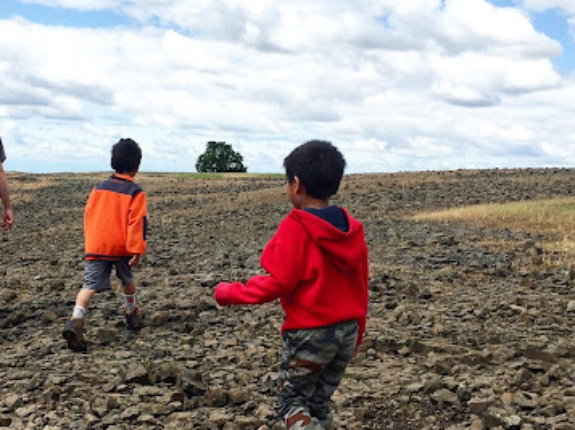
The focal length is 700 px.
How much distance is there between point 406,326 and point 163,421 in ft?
14.0

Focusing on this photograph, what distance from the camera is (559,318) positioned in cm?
981

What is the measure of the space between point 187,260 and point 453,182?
19.3 metres

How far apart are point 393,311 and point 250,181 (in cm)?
3619

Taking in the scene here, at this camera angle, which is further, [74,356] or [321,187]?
[74,356]

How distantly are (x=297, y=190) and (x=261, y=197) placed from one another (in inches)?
990

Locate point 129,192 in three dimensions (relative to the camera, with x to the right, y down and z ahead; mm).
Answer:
(-2086, -297, 9030)

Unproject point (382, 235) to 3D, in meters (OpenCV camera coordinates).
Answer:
(2.43, 0.55, 18.38)

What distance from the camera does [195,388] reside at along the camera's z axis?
7522 millimetres

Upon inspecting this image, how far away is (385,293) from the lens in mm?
11902

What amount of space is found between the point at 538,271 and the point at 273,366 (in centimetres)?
658

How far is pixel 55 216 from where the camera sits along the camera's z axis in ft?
88.6

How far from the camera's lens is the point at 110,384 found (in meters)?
7.82

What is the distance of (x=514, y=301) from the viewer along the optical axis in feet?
35.5

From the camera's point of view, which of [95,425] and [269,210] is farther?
[269,210]

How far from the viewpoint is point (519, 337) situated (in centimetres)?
911

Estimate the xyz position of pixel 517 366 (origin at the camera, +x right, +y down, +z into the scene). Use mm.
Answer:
(2537, 1685, 8023)

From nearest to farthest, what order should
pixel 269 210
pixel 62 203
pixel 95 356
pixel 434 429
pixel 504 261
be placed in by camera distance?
pixel 434 429
pixel 95 356
pixel 504 261
pixel 269 210
pixel 62 203

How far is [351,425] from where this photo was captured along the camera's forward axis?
263 inches

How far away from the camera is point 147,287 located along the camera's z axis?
517 inches

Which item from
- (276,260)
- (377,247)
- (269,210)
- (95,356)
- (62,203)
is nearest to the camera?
(276,260)

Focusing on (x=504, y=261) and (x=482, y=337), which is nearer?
(x=482, y=337)

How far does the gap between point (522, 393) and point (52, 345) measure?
20.0 feet
